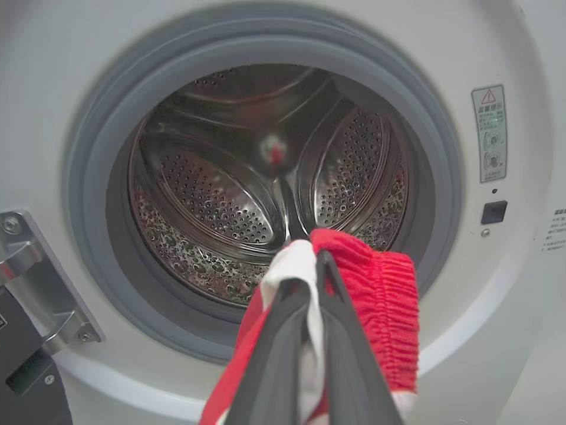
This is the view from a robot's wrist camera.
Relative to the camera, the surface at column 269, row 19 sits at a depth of 0.16 m.
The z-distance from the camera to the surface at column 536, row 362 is 0.59 m.
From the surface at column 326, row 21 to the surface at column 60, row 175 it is 0.19 m.
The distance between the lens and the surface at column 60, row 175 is 0.20 m.
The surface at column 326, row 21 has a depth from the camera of 0.17 m.
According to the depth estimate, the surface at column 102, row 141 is 0.19 m from the camera.
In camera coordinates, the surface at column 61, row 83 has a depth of 0.17 m.
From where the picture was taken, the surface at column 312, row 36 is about 0.17 m away.
